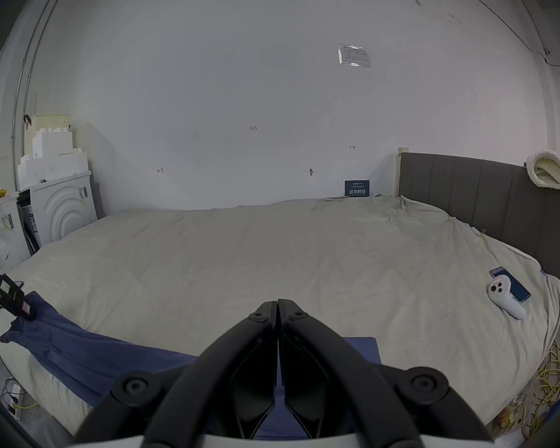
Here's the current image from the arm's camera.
Q: Depth of point 442,289 from the viewer? Give it in centimeters. Number only.
A: 36.3
Q: From the camera, how far is point 304,190? Give it in centimeters. Number only.
A: 124.2
Q: point 310,281 vs point 231,349, which is further away
A: point 310,281
Q: i need the depth for point 211,125
Give it in centimeters. Number only.
A: 108.6
